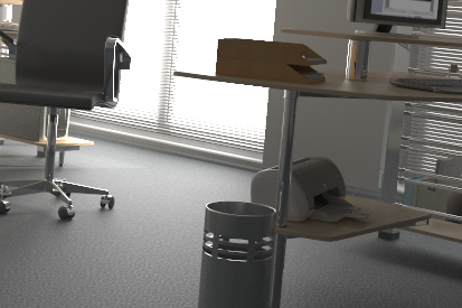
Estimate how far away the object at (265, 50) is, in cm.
322.5
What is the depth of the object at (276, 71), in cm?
323.1
